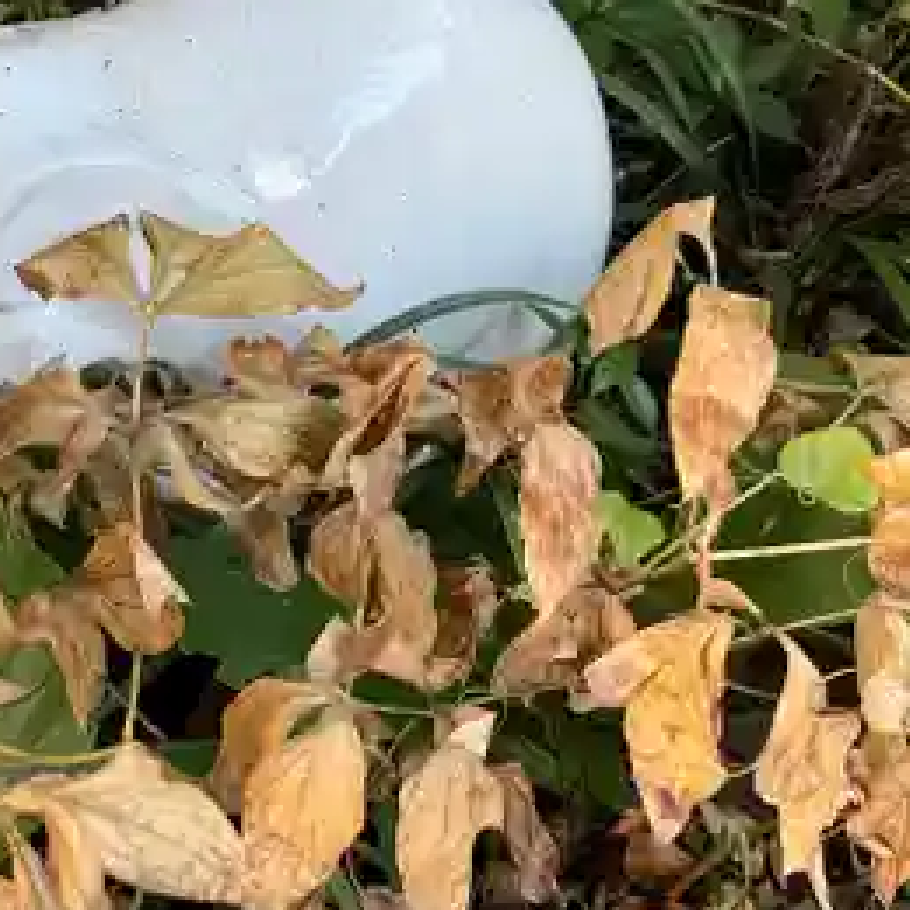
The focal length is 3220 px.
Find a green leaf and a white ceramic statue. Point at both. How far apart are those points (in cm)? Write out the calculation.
Green leaf: pixel (243, 610), depth ≈ 151.3 cm
White ceramic statue: pixel (222, 141), depth ≈ 160.0 cm
Gap across the image ≈ 22.2 cm
Depth gap = 160.0 - 151.3 = 8.7 cm
Total distance = sqrt(gap across the image^2 + depth gap^2) = sqrt(22.2^2 + 8.7^2) = 23.8 cm
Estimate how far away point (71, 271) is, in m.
1.340
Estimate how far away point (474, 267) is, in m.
1.644
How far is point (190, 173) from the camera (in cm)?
158.0
